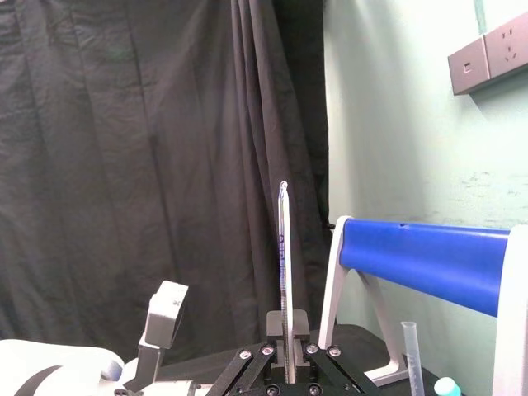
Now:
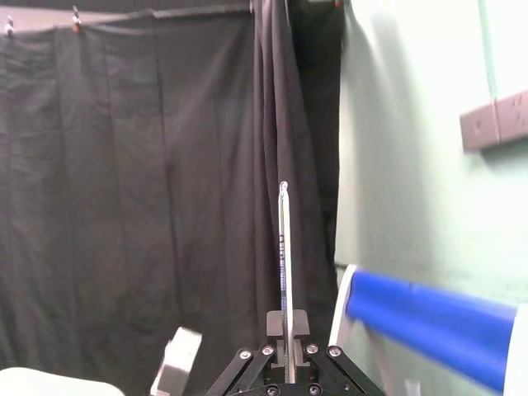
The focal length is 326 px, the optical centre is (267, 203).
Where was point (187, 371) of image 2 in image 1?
[173, 318]
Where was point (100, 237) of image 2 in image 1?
[89, 216]
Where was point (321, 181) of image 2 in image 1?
[310, 143]
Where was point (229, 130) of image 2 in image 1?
[212, 97]
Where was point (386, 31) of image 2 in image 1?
out of view
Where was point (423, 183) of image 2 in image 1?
[413, 134]
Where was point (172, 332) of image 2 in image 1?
hidden
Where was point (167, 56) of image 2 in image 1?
[139, 21]
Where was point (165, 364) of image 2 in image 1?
[150, 313]
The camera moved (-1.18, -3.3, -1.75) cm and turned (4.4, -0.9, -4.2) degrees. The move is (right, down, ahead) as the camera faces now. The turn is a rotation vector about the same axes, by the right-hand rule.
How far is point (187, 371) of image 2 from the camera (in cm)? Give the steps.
In image 1: (173, 318)
Lens distortion: small
With the camera's turn undone = (173, 318) rotated by (-4.4, 0.9, 4.2) degrees = (167, 339)
Parallax in y = 339 - 371 = -32 px
Pixels from centre = 339 - 203 = 136 px
Depth = (focal length * move down - pixels from centre * move ahead) / parallax = (326 * (-3.3) - 136 * (-1.75)) / (-32) = (-1075.8 - (-238)) / (-32) = -837.8 / (-32) = 26.2 cm
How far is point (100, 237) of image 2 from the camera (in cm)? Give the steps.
In image 1: (89, 216)
Lens distortion: small
With the camera's turn undone = (89, 216) rotated by (-4.4, 0.9, 4.2) degrees = (93, 228)
Parallax in y = 228 - 237 = -9 px, too small to triangulate
Estimated depth: about 116.3 cm
